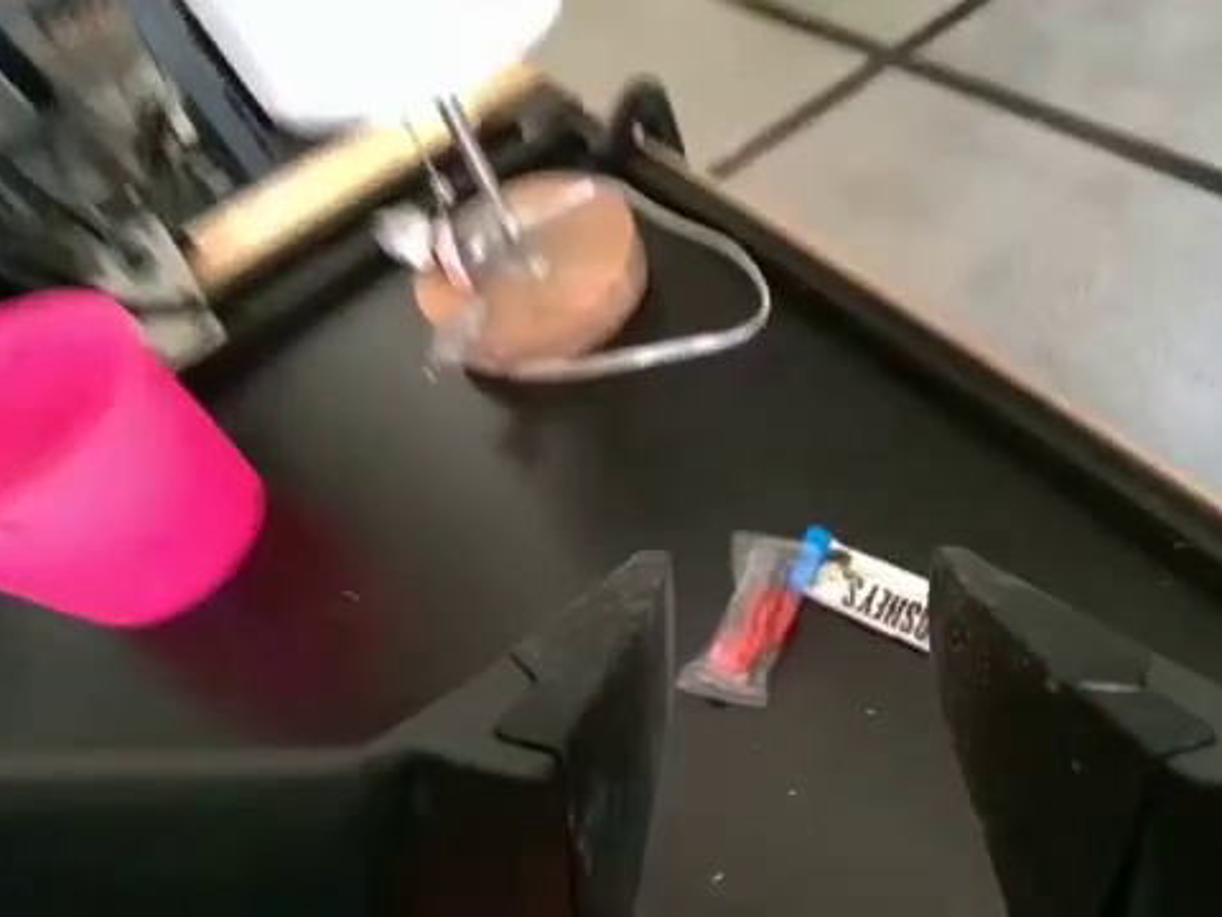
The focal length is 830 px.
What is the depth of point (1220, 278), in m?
1.406
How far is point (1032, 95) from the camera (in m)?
1.829
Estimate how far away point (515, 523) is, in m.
0.421
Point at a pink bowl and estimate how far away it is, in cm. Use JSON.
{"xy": [82, 482], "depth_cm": 35.3}
